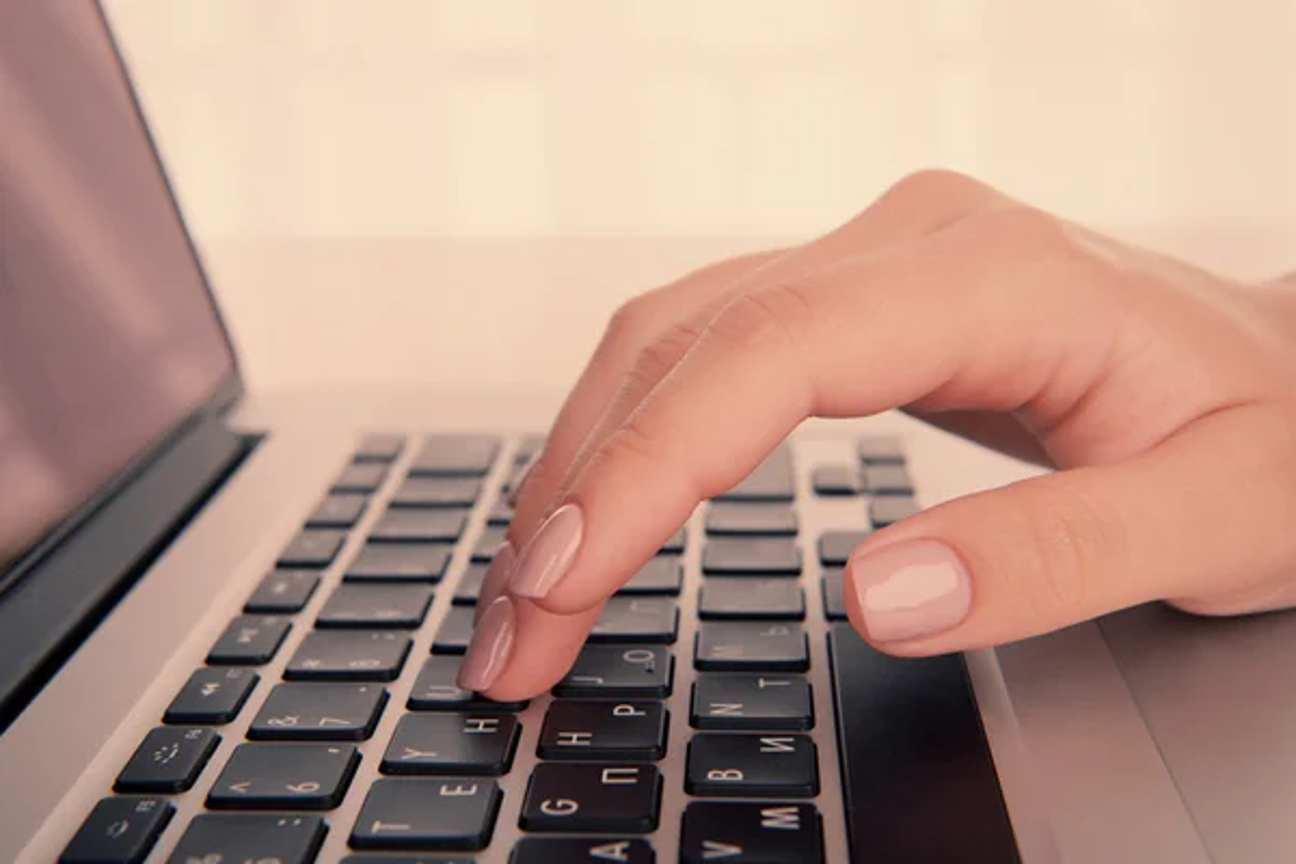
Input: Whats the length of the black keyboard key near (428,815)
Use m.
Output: 0.016 m.
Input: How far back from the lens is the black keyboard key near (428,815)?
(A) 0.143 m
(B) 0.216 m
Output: (B) 0.216 m
